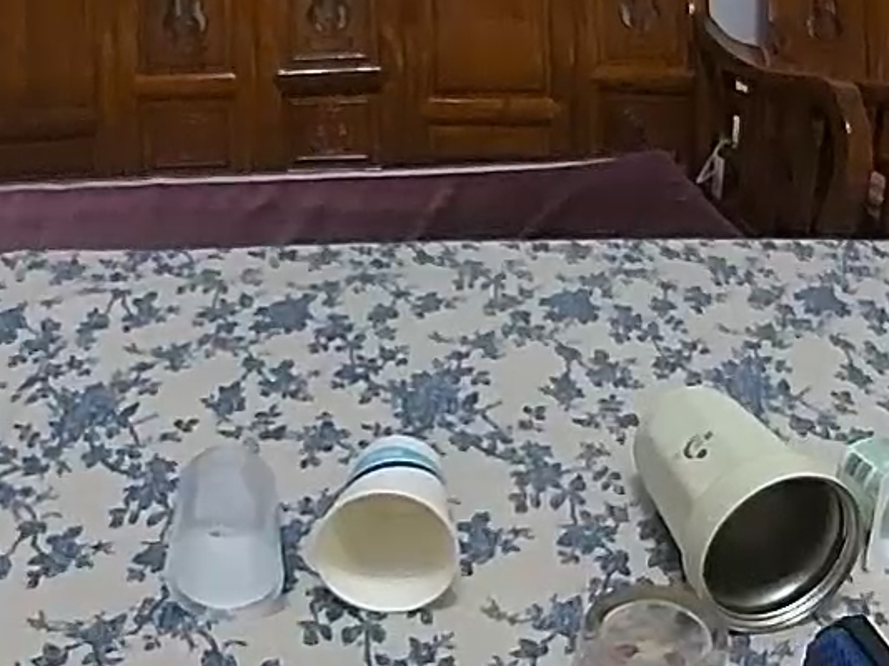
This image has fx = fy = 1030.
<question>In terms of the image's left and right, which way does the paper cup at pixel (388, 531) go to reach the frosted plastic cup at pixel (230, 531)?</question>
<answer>left</answer>
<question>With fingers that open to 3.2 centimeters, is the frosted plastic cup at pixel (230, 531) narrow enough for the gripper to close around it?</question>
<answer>No</answer>
